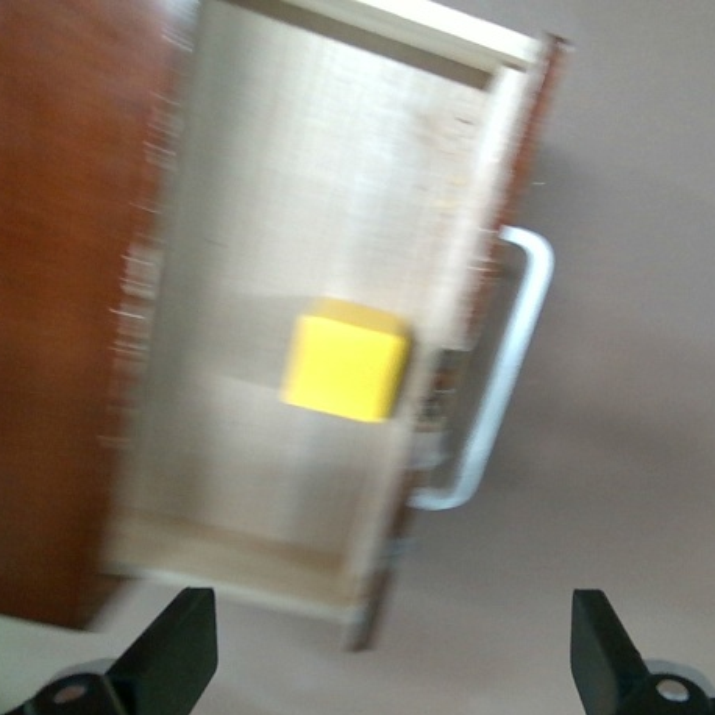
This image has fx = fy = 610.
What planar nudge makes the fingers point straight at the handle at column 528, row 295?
Right: 3.2 inches / up: 4.0 inches
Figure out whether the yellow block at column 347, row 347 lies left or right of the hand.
Left
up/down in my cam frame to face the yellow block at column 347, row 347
Up
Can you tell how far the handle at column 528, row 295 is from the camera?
~18.0 inches
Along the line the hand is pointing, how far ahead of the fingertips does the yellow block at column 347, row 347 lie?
~5.6 inches
